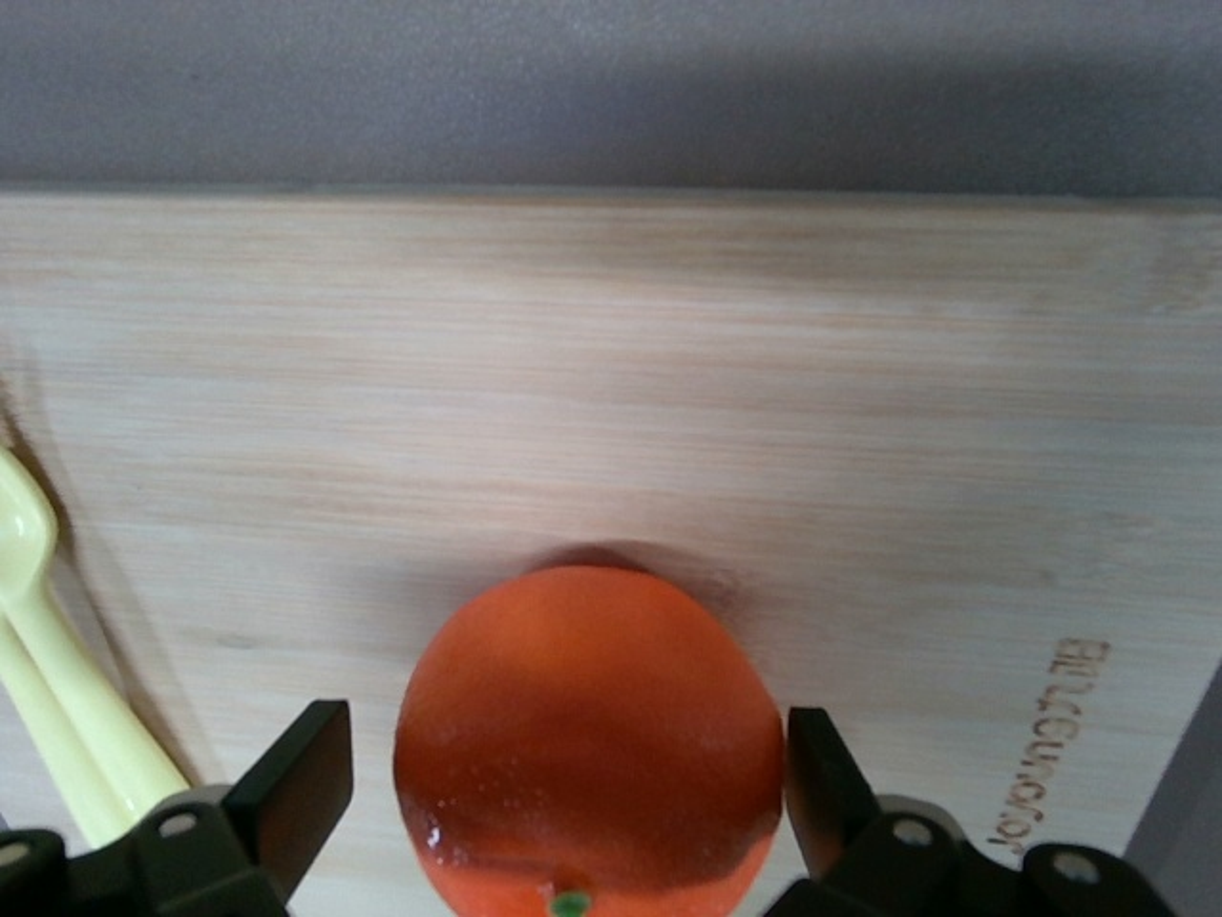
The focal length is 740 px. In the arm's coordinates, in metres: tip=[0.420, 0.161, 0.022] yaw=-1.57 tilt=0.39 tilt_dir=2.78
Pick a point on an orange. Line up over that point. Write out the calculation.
Orange: pixel (592, 746)
Going straight down, the gripper lands at: (583, 696)
Error right in the image ~ 0.011 m
Error up in the image ~ 0.035 m (as if seen from straight overhead; perspective puts the point's pixel below the landing spot)
Image right, in the arm's axes = (cos(yaw), sin(yaw)) = (cos(-1.57), sin(-1.57)) = (0.001, -1.000)
Image up, in the arm's axes = (-sin(yaw), cos(yaw)) = (1.000, 0.001)
Move = error right * image right + error up * image up = 0.011 * (0.001, -1.000) + 0.035 * (1.000, 0.001) = (0.035, -0.011) m
New position = tip + move = (0.420, 0.161) + (0.035, -0.011) = (0.455, 0.150) m
Distance to move = sqrt(0.035**2 + (-0.011)**2) = 0.037 m
Lined up already (within 0.02 m)? 0.037 >= 0.02, so no
